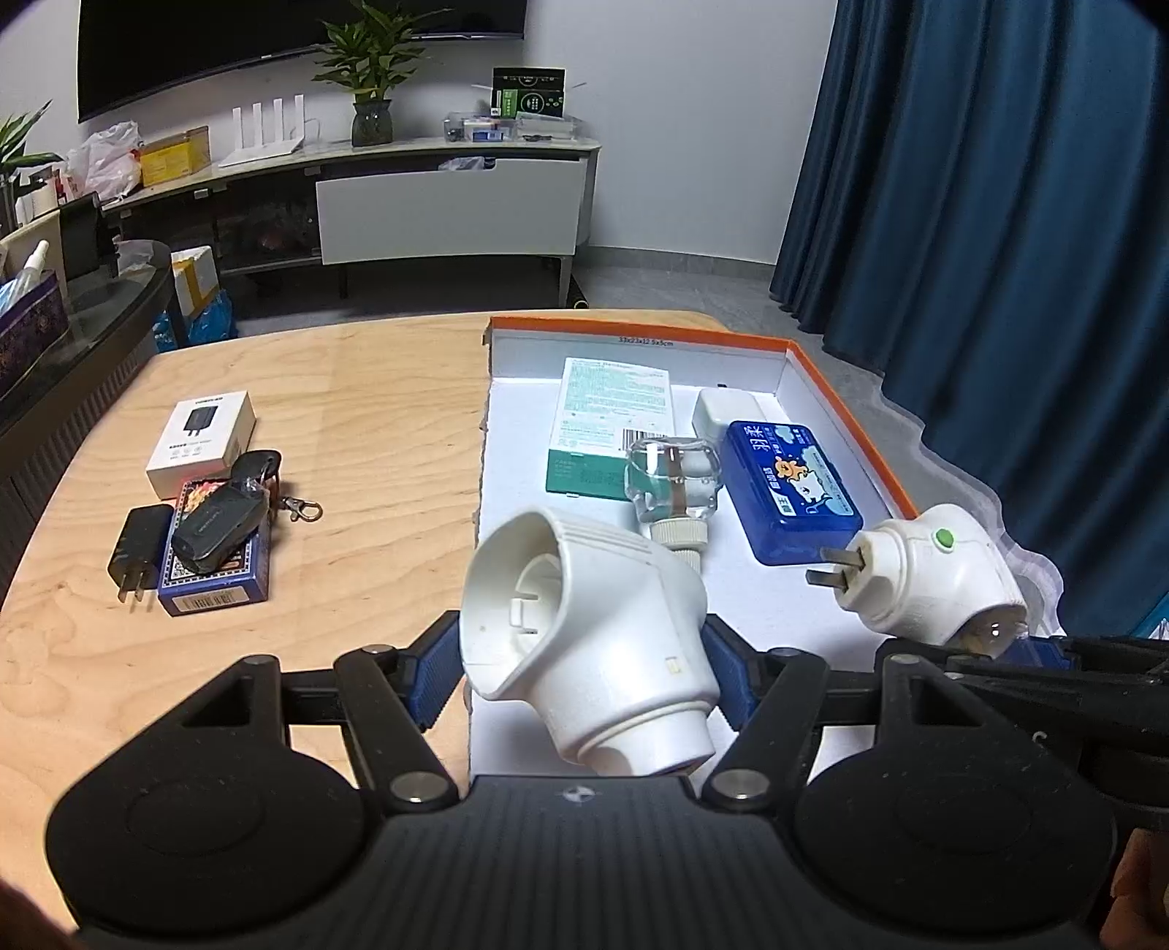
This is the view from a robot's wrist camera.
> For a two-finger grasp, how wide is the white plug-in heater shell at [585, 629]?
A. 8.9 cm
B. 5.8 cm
B
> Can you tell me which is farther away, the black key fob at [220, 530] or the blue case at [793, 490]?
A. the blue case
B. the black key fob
A
